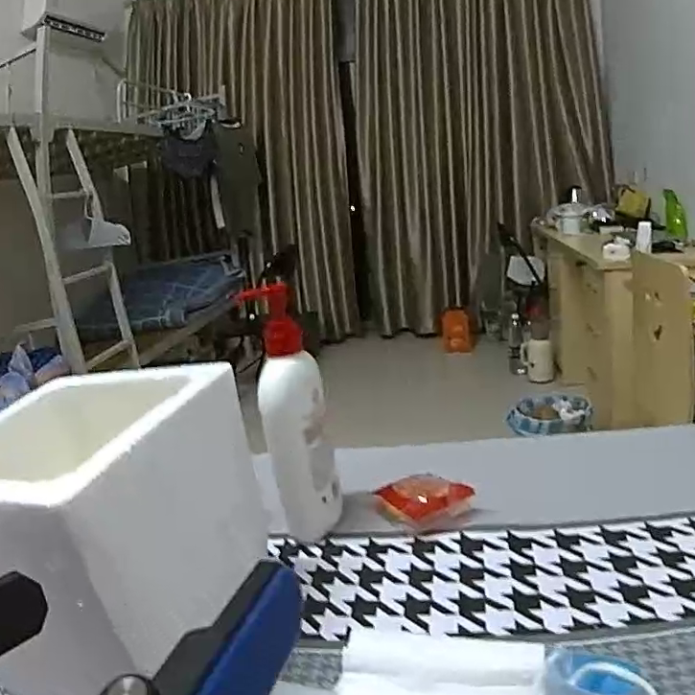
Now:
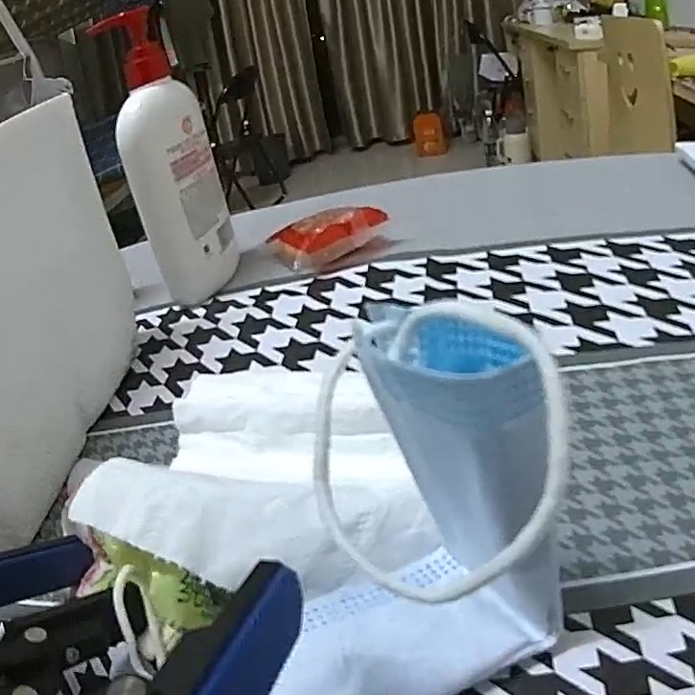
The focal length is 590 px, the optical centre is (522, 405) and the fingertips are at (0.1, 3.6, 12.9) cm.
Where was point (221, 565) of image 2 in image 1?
out of view
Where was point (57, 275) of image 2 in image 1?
[223, 525]
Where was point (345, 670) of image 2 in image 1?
out of view
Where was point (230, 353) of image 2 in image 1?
[356, 598]
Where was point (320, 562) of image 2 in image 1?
out of view
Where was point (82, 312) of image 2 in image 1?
[238, 553]
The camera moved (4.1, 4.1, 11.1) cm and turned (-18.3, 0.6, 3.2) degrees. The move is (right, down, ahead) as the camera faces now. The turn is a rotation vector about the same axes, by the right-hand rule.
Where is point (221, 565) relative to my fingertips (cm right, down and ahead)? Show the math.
In image 1: out of view, so can't triangulate
Estimated depth ≈ 14.5 cm
Right of the camera ≈ -8.4 cm
Down from the camera ≈ 4.5 cm
Offset = (right, down, depth) − fingertips = (-8.4, 4.5, 14.5) − (0.1, 3.6, 12.9) = (-8.5, 0.9, 1.6) cm
If I closed now, would that point be between the fingertips? no
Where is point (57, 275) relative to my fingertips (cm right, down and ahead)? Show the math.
In image 1: (223, 525)
Lens distortion: too large to triangulate
Estimated depth ≈ 21.1 cm
Right of the camera ≈ -22.2 cm
Down from the camera ≈ -6.2 cm
Offset = (right, down, depth) − fingertips = (-22.2, -6.2, 21.1) − (0.1, 3.6, 12.9) = (-22.3, -9.8, 8.2) cm
If I closed now, would that point be between the fingertips? no
